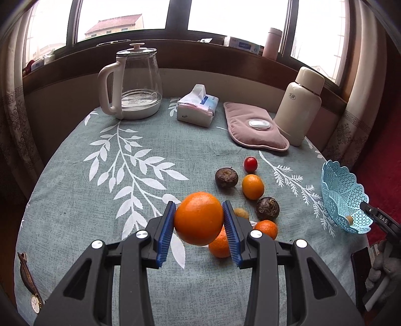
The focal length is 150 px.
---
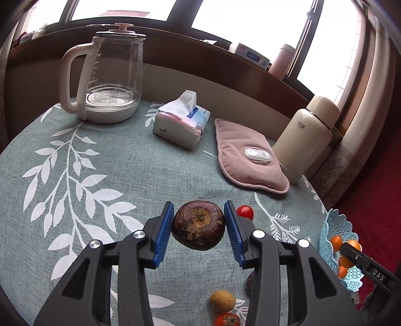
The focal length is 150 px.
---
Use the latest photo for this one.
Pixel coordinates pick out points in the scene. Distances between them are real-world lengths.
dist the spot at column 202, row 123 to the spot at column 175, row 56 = 25.5 centimeters
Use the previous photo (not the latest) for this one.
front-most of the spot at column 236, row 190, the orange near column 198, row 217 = The orange near column 198, row 217
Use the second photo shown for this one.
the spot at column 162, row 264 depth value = 13.5 centimeters
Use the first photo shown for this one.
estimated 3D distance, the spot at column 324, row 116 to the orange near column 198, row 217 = 98.9 centimeters
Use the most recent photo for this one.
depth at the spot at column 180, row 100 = 34.1 centimeters
